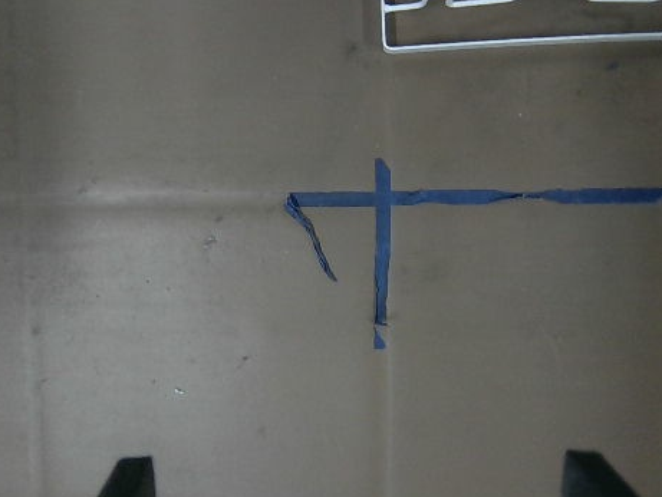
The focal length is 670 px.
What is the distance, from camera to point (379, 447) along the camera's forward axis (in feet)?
1.517

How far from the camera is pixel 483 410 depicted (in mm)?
455

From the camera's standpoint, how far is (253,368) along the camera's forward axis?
462 mm

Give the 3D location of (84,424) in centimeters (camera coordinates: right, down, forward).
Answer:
(-17.6, 12.6, 47.4)

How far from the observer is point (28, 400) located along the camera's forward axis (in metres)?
0.475

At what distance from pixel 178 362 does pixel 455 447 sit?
0.198m

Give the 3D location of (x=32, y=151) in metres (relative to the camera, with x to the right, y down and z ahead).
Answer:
(-0.207, -0.067, 0.455)

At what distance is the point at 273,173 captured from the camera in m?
0.446

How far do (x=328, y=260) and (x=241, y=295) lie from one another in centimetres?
6.4

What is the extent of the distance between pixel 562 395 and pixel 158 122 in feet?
1.068

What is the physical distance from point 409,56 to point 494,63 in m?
0.054

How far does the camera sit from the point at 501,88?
1.415 feet

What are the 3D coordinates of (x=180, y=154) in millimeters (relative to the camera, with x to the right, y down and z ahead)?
(-102, -64, 449)

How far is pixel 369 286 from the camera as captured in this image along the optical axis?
0.451 metres

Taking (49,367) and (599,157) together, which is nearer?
(599,157)

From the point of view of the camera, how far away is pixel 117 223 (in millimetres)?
457

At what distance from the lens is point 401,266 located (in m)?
0.448

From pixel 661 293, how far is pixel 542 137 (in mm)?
127

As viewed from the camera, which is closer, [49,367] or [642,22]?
[642,22]

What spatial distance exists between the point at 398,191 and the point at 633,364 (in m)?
0.190
